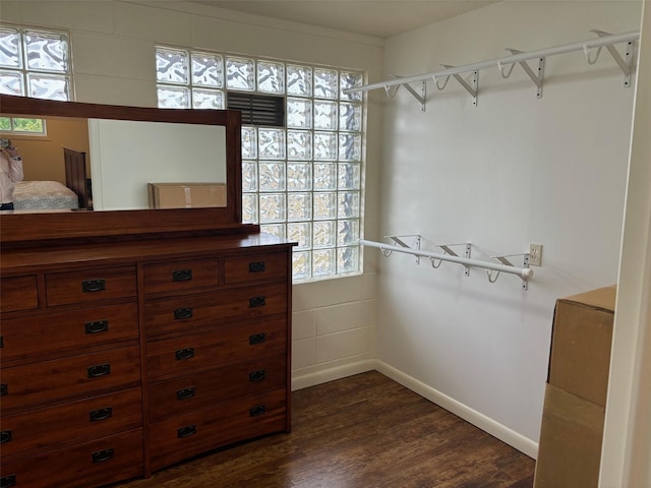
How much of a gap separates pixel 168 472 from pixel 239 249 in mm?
1036

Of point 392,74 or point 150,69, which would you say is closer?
point 150,69

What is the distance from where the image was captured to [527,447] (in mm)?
2359

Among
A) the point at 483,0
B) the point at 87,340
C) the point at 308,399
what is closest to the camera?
the point at 87,340

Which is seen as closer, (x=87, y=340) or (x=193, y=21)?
(x=87, y=340)

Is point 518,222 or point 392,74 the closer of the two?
point 518,222

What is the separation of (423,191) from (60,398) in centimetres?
206

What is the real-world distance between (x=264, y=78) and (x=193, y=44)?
16.8 inches

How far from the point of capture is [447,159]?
8.80ft

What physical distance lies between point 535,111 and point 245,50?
58.6 inches

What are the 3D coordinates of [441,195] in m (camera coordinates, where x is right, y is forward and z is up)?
(0.65, 2.73, 0.27)

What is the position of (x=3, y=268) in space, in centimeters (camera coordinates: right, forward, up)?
(-111, 170, -9)

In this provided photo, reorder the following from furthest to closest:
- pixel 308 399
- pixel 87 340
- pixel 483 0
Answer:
pixel 308 399 > pixel 483 0 > pixel 87 340

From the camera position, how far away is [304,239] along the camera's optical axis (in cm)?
301

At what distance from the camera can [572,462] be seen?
945 millimetres

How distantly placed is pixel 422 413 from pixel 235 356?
3.80 ft

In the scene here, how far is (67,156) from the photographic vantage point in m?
2.18

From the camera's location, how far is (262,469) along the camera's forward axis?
7.33 ft

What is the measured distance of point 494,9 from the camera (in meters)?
2.37

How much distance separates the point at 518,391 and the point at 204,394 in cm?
150

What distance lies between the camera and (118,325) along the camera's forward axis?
1.97m

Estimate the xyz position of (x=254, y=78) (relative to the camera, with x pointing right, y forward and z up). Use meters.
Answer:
(-0.39, 2.69, 0.90)

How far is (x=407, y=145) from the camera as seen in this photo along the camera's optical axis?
2.94 meters
